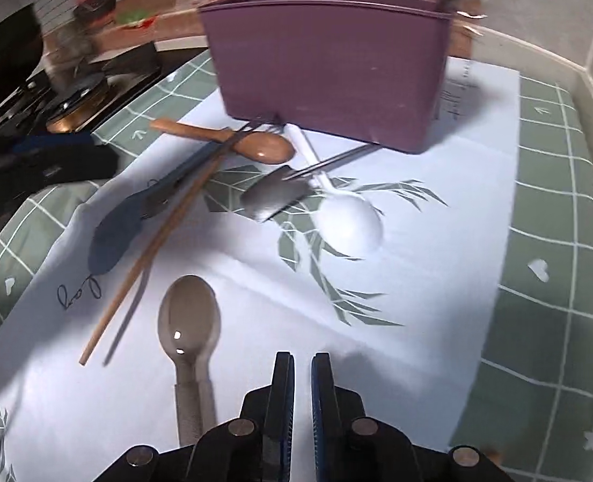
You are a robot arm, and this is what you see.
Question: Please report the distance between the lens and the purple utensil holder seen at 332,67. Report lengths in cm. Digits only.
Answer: 20.2

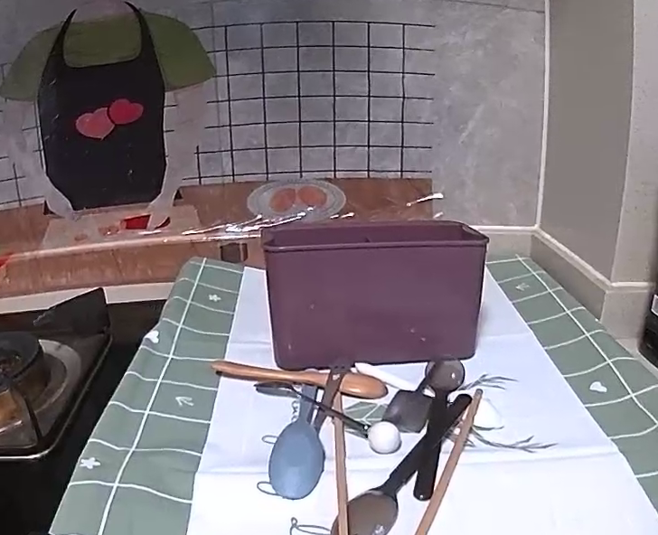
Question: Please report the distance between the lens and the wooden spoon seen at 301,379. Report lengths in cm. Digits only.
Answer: 44.7

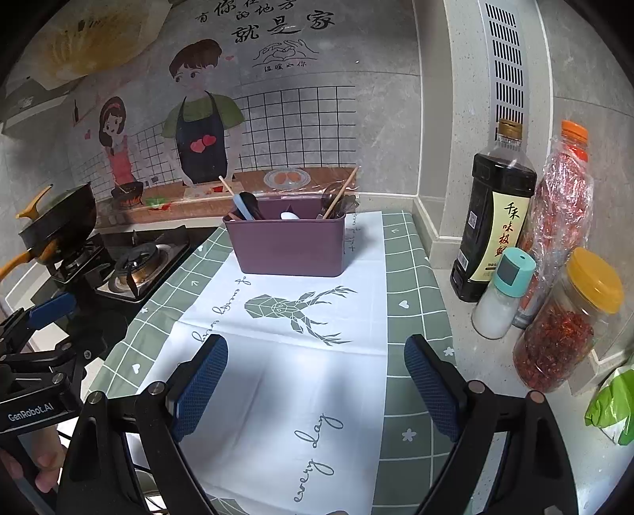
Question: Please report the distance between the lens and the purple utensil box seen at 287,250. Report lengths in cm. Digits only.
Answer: 37.8

